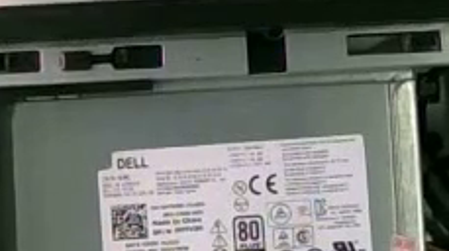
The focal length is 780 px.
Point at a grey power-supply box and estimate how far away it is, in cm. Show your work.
Location: (208, 224)
Endpoints: (14, 233), (419, 209)
Apparent span = √((419 - 14)² + (233 - 209)²) = 406 px
True span ≈ 11.6 cm
Depth = focal length × true span / apparent span = 780 × 11.6 / 406 = 22.3 cm
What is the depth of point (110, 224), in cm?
22.2
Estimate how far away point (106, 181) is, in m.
0.222
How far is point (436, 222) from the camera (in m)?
0.363
